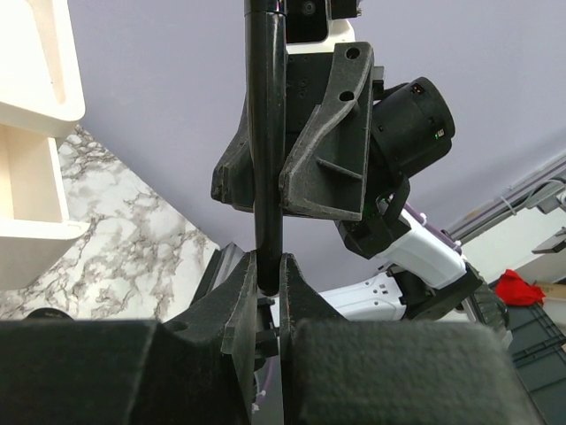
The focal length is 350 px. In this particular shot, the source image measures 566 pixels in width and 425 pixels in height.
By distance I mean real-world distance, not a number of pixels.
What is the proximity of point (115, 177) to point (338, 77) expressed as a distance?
0.586m

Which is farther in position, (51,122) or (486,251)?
(486,251)

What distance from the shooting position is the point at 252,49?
4.61 inches

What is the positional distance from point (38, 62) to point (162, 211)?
41.9 centimetres

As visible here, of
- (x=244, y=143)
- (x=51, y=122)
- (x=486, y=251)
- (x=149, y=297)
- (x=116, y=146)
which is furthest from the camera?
(x=486, y=251)

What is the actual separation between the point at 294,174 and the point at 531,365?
2.328m

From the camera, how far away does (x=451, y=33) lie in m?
0.581

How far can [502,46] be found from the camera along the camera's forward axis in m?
0.588

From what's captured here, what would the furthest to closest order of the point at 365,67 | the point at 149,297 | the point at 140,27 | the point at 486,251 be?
1. the point at 486,251
2. the point at 140,27
3. the point at 149,297
4. the point at 365,67

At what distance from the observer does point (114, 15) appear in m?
0.595

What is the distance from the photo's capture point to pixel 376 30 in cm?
58.4

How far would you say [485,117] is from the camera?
2.123 feet

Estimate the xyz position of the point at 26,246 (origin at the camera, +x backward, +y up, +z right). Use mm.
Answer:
(-228, -20, -172)

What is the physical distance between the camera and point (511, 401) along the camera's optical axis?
30mm

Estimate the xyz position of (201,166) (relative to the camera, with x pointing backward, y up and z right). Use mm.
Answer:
(-724, 104, -177)

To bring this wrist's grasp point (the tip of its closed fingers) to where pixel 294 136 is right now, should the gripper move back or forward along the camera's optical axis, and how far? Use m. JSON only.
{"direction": "forward", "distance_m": 0.059}

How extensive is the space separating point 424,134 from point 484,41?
0.447m

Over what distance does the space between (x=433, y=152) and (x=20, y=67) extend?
35.3 centimetres

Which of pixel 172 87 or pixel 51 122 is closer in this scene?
pixel 51 122

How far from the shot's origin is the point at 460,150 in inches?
26.83

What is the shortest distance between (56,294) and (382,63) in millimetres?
619

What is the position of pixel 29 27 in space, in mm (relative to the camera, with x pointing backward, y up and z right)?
(-324, 179, -242)

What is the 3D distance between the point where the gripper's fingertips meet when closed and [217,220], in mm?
664

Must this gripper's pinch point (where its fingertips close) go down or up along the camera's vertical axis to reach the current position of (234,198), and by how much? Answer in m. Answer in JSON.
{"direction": "up", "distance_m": 0.026}

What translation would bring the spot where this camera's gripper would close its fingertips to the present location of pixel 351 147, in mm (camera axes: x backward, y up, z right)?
(-45, 58, 44)

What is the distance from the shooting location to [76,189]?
0.568 metres

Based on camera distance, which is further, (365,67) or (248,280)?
(365,67)
